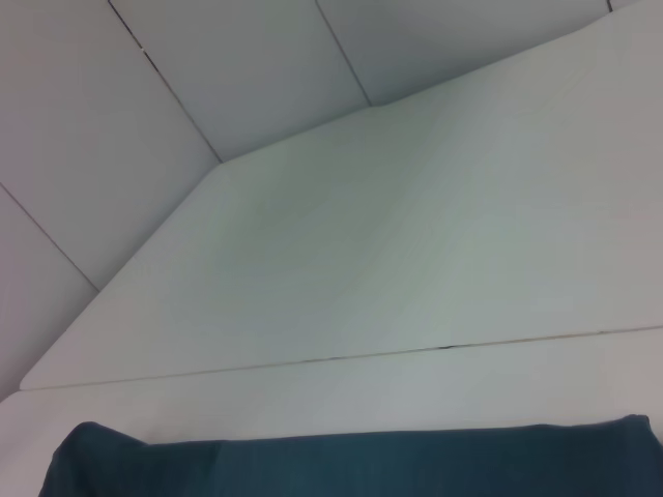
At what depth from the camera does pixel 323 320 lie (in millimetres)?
606

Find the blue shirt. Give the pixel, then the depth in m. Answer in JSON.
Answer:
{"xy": [342, 466], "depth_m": 0.439}

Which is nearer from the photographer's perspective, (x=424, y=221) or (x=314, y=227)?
(x=424, y=221)

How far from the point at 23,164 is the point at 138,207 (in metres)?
0.21

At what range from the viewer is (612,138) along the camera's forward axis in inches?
23.41

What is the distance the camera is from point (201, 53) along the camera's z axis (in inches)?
44.69

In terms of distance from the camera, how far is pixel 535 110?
28.75 inches

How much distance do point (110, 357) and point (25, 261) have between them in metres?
0.30

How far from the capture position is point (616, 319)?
416 mm

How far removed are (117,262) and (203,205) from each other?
181 millimetres

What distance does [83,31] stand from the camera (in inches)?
43.29

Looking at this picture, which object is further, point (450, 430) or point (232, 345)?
point (232, 345)

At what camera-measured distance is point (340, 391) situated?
0.51 meters

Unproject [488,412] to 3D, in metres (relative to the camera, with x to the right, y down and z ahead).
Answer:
(0.098, 0.105, 0.409)

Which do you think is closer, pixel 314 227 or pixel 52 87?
pixel 314 227

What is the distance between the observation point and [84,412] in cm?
72.5

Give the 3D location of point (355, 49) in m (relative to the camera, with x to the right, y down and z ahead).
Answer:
(0.030, -0.324, 1.010)

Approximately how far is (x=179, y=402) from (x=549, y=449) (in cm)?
38.7
